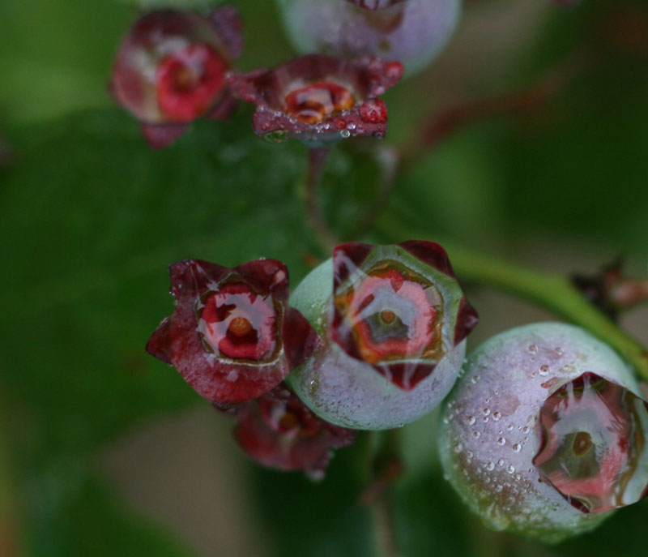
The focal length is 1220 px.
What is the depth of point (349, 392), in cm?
6.8
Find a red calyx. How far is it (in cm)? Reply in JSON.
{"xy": [189, 82], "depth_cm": 8.2}
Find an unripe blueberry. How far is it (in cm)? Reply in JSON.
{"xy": [382, 334], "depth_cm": 6.7}
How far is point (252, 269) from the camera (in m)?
0.070
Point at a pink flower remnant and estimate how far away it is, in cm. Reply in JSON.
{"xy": [232, 329], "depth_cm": 7.0}
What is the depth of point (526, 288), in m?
0.086
